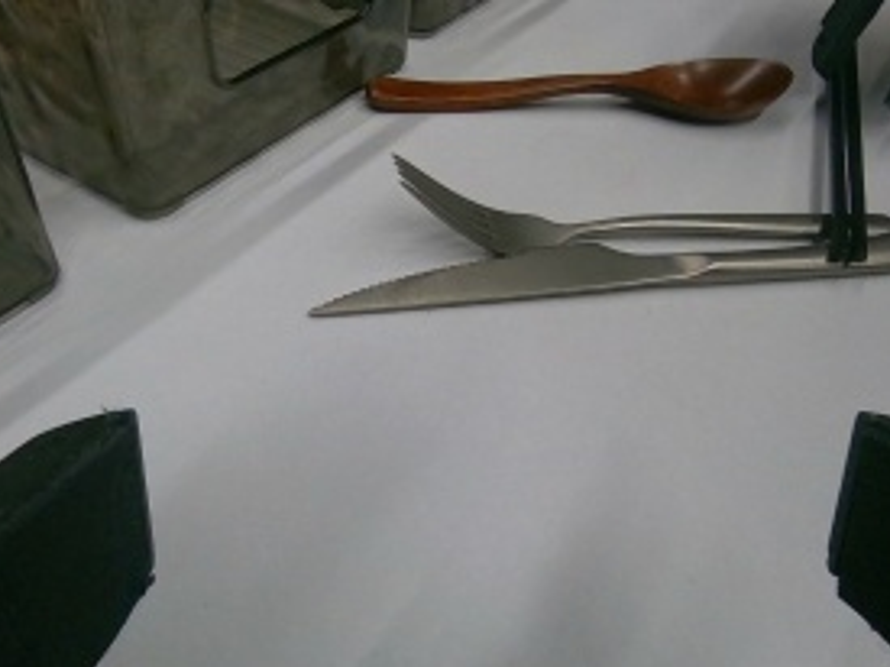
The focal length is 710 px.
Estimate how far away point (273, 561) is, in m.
0.158
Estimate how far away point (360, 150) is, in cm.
26.3
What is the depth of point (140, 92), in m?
0.202
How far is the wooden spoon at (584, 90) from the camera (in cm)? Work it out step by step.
Physical span ≈ 17.3 cm
Opposite edges: (367, 90), (781, 90)
Apparent span = 781 − 367 = 414 px
Depth = focal length × physical span / apparent span = 710 × 17.3 / 414 = 29.7 cm
